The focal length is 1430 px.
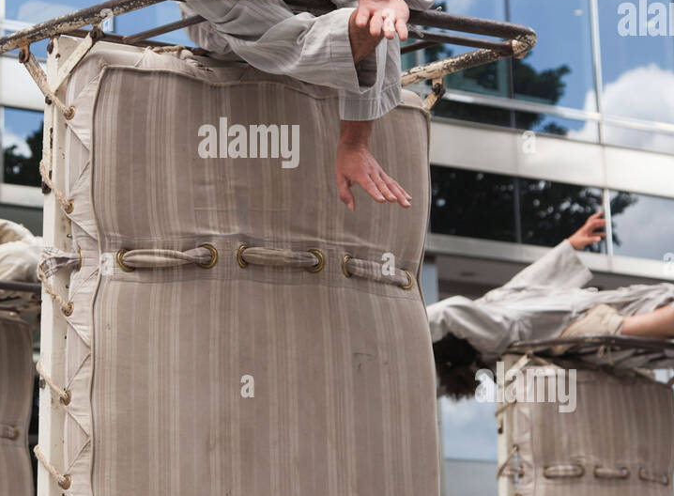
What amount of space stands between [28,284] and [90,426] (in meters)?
3.06

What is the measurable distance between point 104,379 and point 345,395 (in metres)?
1.02

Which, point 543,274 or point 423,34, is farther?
point 543,274

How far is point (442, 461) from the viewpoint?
18.7m

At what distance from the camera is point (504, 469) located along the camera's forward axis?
36.9 ft

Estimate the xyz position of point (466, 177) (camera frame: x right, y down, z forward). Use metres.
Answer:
(1.73, -0.96, 19.36)

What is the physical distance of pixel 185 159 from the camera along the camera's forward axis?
5764 millimetres

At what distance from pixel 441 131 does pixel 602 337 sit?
29.7 ft

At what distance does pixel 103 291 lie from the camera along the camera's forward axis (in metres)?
5.65

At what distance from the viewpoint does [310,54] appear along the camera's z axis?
5.26 meters

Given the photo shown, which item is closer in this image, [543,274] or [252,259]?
[252,259]

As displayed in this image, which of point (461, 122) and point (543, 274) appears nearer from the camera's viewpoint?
point (543, 274)

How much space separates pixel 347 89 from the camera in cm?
538

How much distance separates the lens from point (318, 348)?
5916mm

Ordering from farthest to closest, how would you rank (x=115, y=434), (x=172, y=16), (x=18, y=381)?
(x=172, y=16) → (x=18, y=381) → (x=115, y=434)

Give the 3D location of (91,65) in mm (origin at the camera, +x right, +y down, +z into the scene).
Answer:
(-1002, -745, 5766)

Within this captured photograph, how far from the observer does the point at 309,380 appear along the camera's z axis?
5884 mm

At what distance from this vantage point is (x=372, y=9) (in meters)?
5.06

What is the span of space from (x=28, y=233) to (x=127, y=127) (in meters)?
3.58

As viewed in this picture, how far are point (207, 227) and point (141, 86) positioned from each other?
64 cm

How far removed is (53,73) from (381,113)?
1422 mm

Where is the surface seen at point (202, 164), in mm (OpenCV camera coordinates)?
(-547, -337, 5777)

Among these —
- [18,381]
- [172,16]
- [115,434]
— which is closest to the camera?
[115,434]
